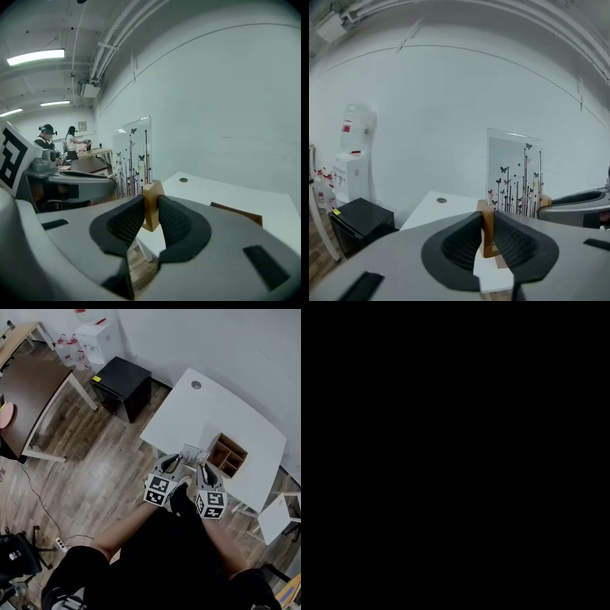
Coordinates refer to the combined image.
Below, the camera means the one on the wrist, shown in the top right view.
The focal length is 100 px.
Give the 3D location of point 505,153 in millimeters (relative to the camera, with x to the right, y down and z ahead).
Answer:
(50, 3, 106)

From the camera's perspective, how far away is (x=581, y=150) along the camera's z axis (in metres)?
0.797

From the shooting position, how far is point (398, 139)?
3.189ft

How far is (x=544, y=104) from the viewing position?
83.9cm

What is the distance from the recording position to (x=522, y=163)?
0.344 feet

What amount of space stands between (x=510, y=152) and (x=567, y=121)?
1.444 meters

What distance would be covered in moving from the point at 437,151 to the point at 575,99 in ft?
6.037

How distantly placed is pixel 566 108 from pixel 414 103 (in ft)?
5.555

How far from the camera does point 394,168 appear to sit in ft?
3.228

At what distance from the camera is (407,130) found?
962 mm

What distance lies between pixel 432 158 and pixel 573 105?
5.925 feet

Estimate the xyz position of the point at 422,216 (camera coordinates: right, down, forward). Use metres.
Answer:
(-0.196, 0.316, 0.464)

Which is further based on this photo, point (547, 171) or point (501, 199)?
point (547, 171)

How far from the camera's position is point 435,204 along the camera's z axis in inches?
22.97

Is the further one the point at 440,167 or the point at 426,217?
the point at 440,167

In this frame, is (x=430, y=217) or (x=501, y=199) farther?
(x=430, y=217)

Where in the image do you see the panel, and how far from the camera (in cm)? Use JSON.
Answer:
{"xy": [514, 172], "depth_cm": 10.4}

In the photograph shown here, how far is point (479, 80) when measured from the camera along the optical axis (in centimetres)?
89.4
